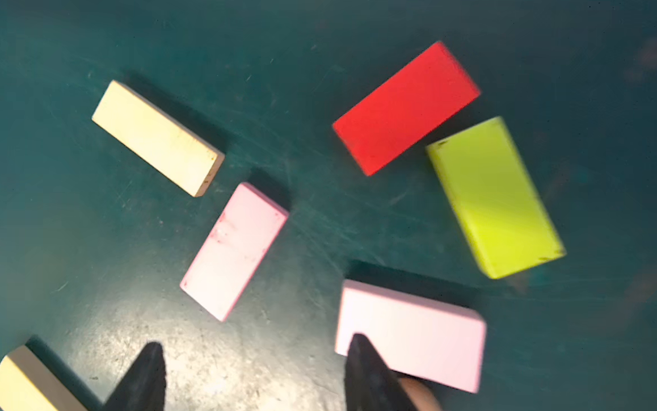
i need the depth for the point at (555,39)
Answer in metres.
0.194
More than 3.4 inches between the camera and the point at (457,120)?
Yes.
